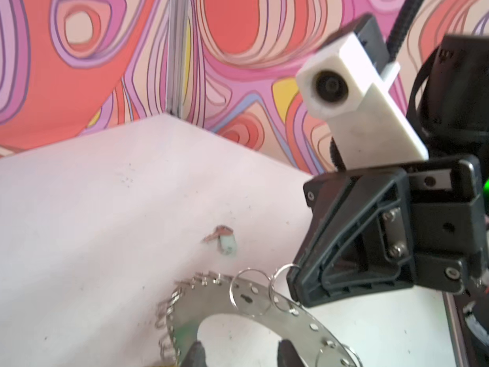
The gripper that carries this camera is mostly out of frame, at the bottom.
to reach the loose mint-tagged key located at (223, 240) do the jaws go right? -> no
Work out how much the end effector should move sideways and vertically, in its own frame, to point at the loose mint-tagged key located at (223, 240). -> left: 2.5 cm / down: 13.0 cm
